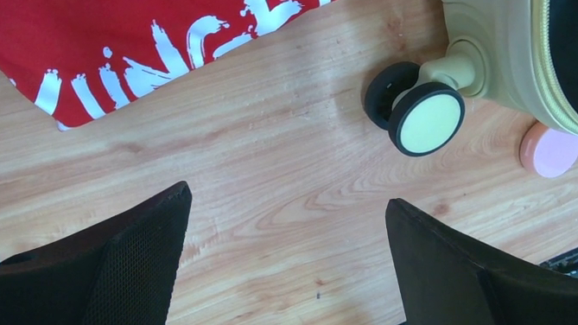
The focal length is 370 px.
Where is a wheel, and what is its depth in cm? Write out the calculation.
Pixel: (426, 117)
Opposite edges: (397, 147), (454, 90)
Apparent size = √((454 - 397)² + (147 - 90)²) = 81 px
Actual size ≈ 5.2 cm
Distance = focal length · actual size / apparent size = 370 · 5.2 / 81 = 23.8 cm
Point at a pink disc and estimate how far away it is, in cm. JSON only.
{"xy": [550, 147], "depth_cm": 33.6}
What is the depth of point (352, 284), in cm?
34.7
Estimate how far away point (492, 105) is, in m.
0.325
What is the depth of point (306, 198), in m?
0.306
